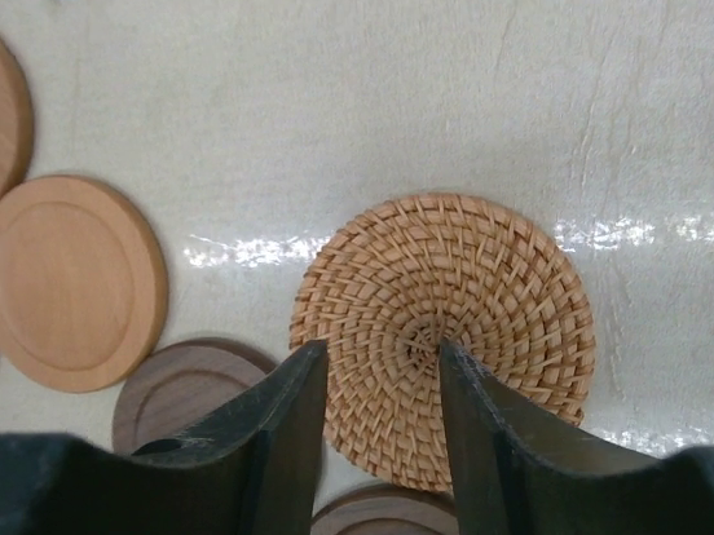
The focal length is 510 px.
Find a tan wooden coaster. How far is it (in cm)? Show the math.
Pixel: (71, 279)
Edge pixels: (37, 180), (105, 385)
Size in pixels = √((105 - 37)² + (385 - 180)²) = 216 px
Physical size ≈ 8.8 cm
Distance from the camera = focal length × physical size / size in pixels = 510 × 8.8 / 216 = 20.8 cm
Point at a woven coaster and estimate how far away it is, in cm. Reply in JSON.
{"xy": [424, 269], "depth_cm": 17.7}
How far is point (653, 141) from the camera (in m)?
0.16
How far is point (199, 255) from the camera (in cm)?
19.9
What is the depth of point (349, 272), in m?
0.18
